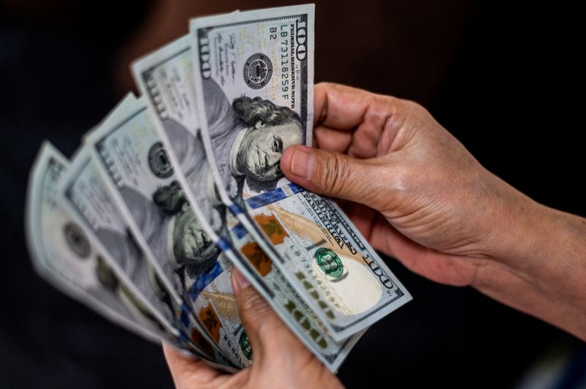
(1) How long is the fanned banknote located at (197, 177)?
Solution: 150 mm.
